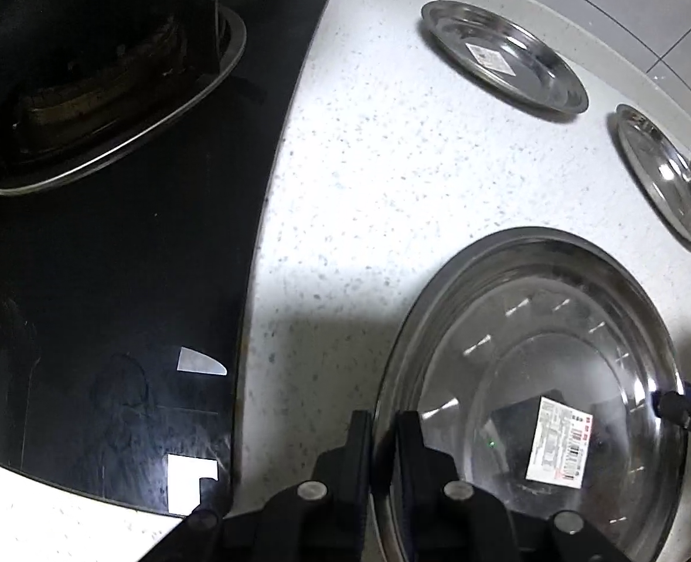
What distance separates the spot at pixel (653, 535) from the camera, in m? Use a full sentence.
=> Looking through the camera, the spot at pixel (653, 535) is about 0.100 m away.
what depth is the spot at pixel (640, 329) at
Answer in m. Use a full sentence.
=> The spot at pixel (640, 329) lies at roughly 0.147 m from the camera.
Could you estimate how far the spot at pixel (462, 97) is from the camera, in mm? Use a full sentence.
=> The distance between the lens and the spot at pixel (462, 97) is 215 mm.
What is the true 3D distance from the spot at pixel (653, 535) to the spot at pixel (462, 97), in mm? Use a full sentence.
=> A string stretched from the spot at pixel (653, 535) to the spot at pixel (462, 97) would measure 296 mm.
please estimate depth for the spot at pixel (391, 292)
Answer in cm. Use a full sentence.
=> The z-distance from the camera to the spot at pixel (391, 292) is 14.6 cm.
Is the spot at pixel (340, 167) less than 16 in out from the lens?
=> yes
